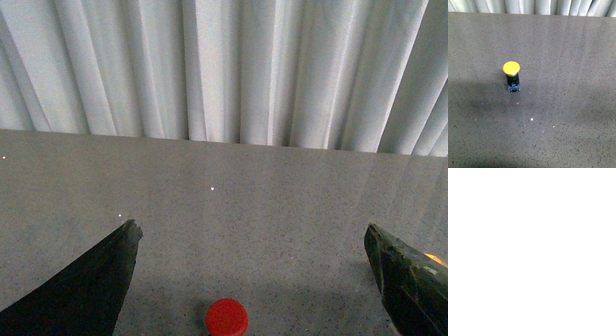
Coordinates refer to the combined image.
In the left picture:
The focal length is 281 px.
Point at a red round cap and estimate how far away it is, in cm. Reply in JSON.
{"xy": [225, 317], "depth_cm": 24.6}
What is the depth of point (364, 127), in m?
0.661
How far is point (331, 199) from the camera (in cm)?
52.3
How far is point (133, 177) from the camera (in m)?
0.590
